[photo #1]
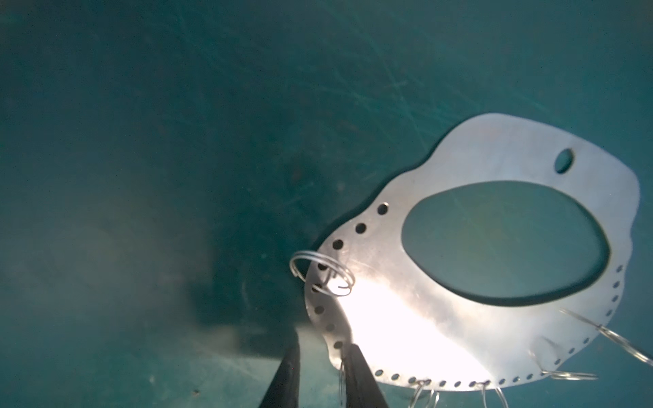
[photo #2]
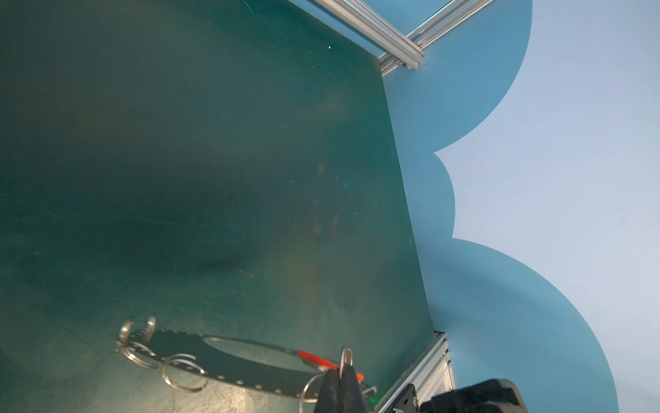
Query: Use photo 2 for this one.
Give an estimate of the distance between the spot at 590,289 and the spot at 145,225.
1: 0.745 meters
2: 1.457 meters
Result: 1: 0.745 meters
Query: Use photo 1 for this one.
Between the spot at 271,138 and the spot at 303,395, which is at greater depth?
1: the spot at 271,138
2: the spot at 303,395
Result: 2: the spot at 303,395
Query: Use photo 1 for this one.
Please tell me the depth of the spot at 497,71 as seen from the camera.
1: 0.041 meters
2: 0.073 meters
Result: 2: 0.073 meters
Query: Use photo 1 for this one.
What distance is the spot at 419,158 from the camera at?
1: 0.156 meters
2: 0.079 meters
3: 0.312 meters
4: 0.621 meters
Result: 2: 0.079 meters
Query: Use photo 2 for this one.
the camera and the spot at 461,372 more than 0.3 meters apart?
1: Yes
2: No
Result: 1: Yes
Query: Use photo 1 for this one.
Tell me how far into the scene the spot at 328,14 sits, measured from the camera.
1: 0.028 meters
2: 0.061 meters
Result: 2: 0.061 meters
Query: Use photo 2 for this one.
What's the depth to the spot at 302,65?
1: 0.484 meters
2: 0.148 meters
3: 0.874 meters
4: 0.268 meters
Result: 1: 0.484 meters
